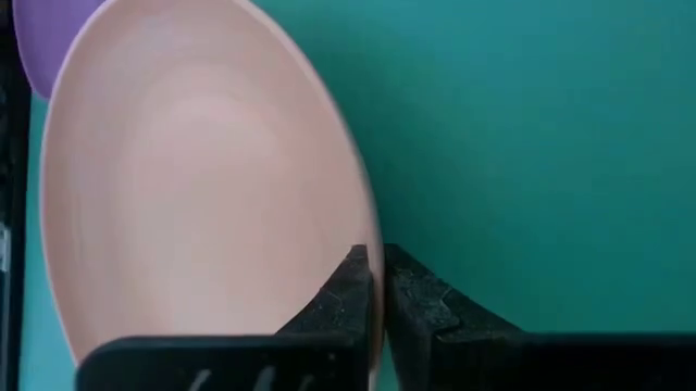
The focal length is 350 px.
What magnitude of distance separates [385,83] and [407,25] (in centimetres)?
1.9

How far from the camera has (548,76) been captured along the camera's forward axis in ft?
0.300

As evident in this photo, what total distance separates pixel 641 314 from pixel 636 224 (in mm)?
21

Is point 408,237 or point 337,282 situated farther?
point 408,237

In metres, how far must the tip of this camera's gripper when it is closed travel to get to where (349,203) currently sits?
0.022

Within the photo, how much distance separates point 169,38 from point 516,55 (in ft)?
0.413

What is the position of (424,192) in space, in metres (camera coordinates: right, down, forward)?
(0.024, -0.002, 0.113)

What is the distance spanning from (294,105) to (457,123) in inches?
2.20

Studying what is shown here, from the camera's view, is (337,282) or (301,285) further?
(301,285)

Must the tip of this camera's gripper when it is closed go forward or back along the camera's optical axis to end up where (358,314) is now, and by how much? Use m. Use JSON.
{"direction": "back", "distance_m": 0.047}

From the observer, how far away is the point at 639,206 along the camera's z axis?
0.082 metres

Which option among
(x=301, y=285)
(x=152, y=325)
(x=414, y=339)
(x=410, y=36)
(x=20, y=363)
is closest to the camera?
(x=414, y=339)

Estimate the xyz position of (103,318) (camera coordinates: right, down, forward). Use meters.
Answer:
(-0.122, 0.059, 0.171)

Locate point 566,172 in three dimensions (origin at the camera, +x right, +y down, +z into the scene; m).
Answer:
(0.055, -0.007, 0.090)

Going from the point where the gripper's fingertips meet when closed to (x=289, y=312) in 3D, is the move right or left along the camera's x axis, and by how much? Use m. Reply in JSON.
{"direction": "left", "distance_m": 0.034}

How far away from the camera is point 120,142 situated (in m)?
0.165

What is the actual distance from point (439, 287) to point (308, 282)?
0.071 metres

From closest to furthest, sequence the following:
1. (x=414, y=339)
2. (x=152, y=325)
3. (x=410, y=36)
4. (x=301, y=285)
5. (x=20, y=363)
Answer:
1. (x=414, y=339)
2. (x=410, y=36)
3. (x=301, y=285)
4. (x=152, y=325)
5. (x=20, y=363)

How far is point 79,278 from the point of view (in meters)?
0.174

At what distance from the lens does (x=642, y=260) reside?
0.269 ft

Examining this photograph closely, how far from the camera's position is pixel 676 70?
3.04 inches

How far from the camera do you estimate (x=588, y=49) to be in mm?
86

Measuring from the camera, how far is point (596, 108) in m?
0.086

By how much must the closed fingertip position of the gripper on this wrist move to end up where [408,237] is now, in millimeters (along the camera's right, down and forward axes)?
(9, -6, 7)

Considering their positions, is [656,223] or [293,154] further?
[293,154]

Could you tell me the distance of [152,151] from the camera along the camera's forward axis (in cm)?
16.2

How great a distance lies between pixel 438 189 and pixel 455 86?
0.032m
